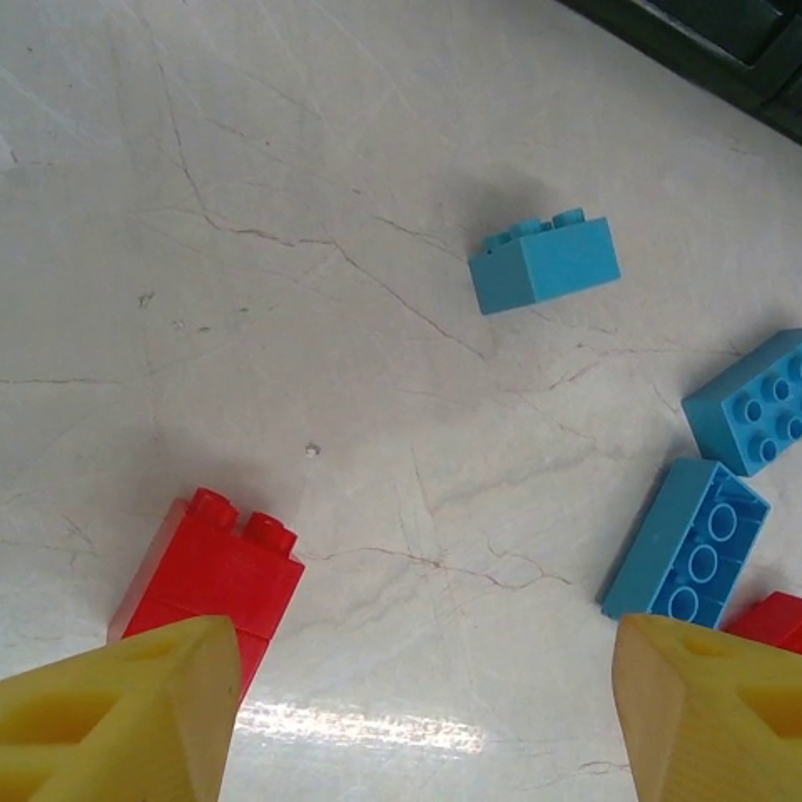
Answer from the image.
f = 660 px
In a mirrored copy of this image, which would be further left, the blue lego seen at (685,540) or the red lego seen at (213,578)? the blue lego
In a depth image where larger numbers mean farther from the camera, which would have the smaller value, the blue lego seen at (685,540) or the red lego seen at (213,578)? the red lego
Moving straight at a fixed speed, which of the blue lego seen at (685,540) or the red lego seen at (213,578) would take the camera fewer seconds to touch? the red lego
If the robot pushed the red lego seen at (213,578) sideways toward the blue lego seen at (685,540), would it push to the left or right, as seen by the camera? right
